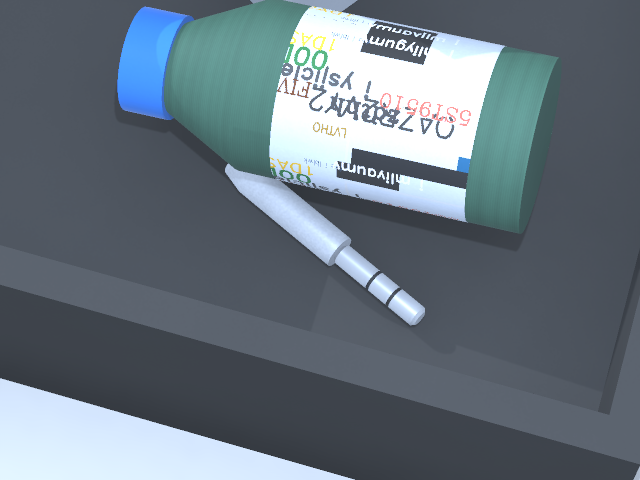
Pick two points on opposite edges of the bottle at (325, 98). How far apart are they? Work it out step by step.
True size ≈ 12.1 cm
Opposite edges: (121, 54), (548, 147)
Apparent size = √((548 - 121)² + (147 - 54)²) = 437 px
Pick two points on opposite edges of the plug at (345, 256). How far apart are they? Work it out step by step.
True size ≈ 6.7 cm
Opposite edges: (241, 171), (420, 318)
Apparent size = √((420 - 241)² + (318 - 171)²) = 232 px
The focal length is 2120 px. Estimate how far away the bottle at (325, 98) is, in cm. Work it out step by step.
Depth = focal length · true size / apparent size = 2120 · 12.1 / 437 = 58.7 cm
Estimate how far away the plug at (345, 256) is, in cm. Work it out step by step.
Depth = focal length · true size / apparent size = 2120 · 6.7 / 232 = 61.2 cm
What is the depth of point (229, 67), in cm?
57.3
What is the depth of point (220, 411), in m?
0.56
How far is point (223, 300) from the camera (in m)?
0.60
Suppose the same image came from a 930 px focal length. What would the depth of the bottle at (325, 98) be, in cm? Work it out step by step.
Depth = focal length · true size / apparent size = 930 · 12.1 / 437 = 25.8 cm
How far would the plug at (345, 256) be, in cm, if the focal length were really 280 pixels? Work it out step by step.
Depth = focal length · true size / apparent size = 280 · 6.7 / 232 = 8.1 cm
